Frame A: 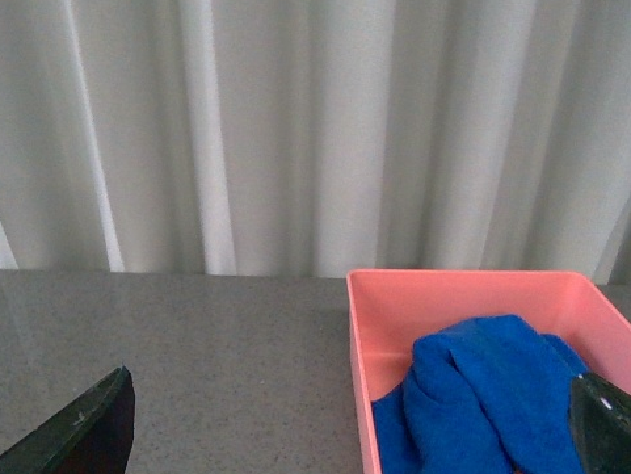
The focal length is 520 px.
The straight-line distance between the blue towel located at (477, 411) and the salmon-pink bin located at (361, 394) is 3.9 in.
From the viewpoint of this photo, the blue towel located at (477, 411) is 16.6 in away.
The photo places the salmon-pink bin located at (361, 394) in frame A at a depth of 15.9 in.
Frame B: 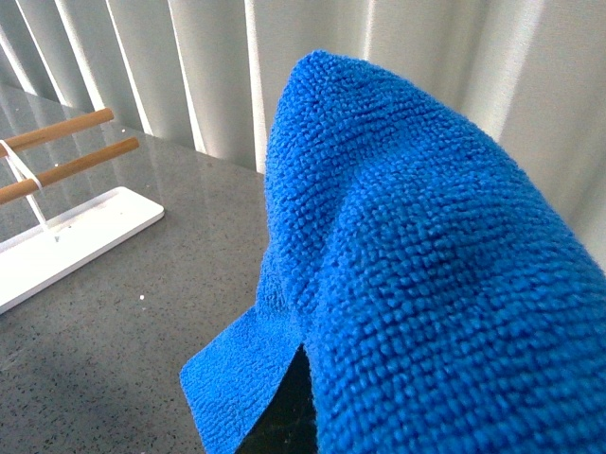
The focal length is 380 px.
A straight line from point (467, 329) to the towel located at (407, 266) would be 0.5 in long.
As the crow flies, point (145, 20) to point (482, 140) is 25.8 in.
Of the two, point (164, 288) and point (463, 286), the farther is point (164, 288).
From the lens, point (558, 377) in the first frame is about 17.9 in away.
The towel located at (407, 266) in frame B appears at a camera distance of 2.4 in.
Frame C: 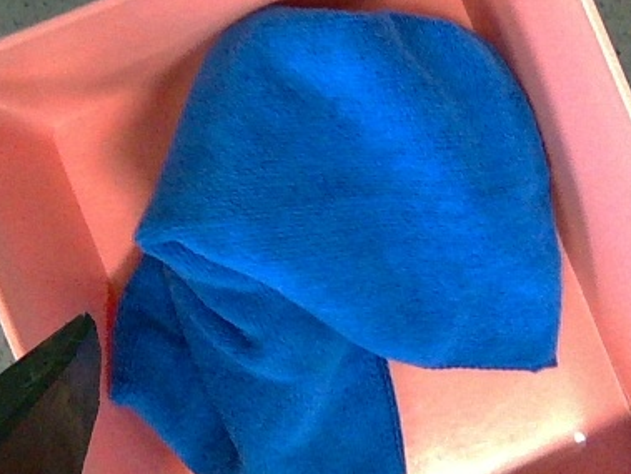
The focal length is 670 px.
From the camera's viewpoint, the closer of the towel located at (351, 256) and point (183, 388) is the towel located at (351, 256).
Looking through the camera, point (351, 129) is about 10.7 in away.
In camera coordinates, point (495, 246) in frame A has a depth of 27.4 in.
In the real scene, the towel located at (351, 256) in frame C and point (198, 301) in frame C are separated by 2.8 in, point to point.
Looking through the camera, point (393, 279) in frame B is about 2.4 in away.
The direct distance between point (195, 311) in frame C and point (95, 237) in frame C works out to 3.2 in.
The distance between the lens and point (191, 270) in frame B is 17.1 in.
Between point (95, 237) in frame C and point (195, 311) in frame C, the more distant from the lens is point (95, 237) in frame C.
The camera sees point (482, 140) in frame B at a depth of 3.0 in.
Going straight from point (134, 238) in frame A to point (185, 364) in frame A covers 9.0 in.
